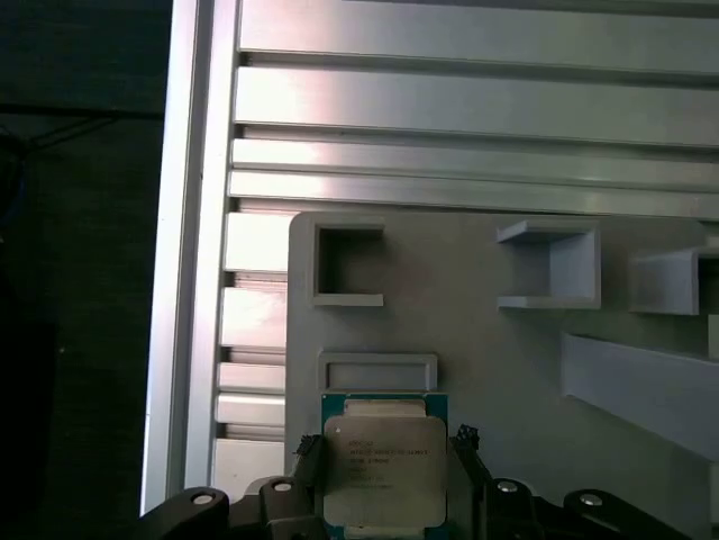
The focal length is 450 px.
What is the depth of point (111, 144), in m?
1.087
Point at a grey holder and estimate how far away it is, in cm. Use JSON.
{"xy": [557, 269], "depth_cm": 22.0}
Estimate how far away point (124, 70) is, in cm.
109.5
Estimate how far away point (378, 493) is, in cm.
15.3
